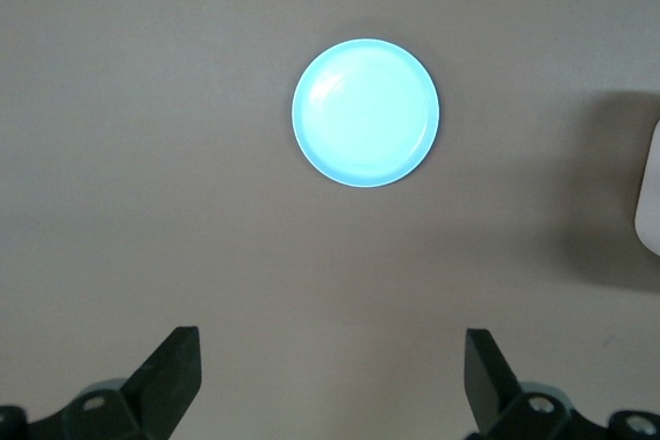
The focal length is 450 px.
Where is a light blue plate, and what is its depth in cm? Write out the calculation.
Pixel: (365, 106)
Endpoints: (366, 40), (366, 186)
Apparent size = 186 - 40 = 146 px
Physical size ≈ 18.4 cm
Depth = focal length × physical size / apparent size = 450 × 18.4 / 146 = 56.7 cm
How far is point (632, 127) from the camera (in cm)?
56.9
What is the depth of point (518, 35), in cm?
56.1
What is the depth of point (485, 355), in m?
0.130
